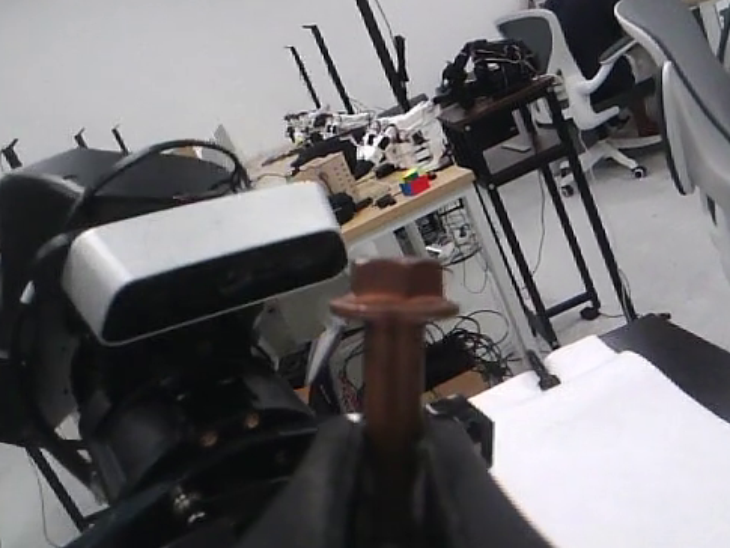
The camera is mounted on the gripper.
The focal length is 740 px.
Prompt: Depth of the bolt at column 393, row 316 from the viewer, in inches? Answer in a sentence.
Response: From where the picture was taken, the bolt at column 393, row 316 is about 4.1 inches away.

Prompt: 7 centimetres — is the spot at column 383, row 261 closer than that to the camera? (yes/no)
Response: No

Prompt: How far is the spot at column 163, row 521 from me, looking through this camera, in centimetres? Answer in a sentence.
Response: The spot at column 163, row 521 appears at a camera distance of 19.6 centimetres.

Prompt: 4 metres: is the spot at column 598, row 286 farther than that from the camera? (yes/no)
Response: No

